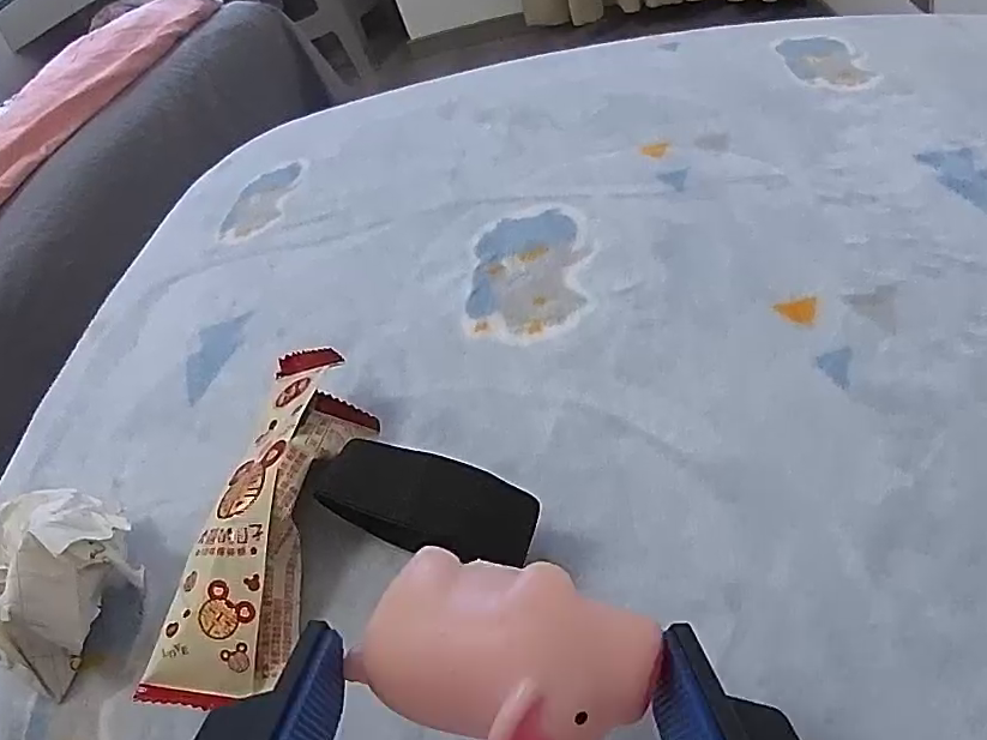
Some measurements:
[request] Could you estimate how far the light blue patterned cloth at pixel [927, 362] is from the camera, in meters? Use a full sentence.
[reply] The light blue patterned cloth at pixel [927, 362] has a depth from the camera of 0.202 meters.
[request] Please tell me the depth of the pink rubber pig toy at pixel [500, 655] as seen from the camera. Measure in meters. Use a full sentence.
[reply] The pink rubber pig toy at pixel [500, 655] is at a depth of 0.102 meters.
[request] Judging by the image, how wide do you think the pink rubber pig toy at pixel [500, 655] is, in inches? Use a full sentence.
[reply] The pink rubber pig toy at pixel [500, 655] has a width of 1.2 inches.
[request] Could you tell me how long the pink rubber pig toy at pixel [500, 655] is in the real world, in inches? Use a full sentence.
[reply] End to end, the pink rubber pig toy at pixel [500, 655] spans about 1.7 inches.
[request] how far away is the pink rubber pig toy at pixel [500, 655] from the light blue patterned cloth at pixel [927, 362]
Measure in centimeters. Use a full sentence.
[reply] The straight-line distance between the light blue patterned cloth at pixel [927, 362] and the pink rubber pig toy at pixel [500, 655] is 17.7 centimeters.
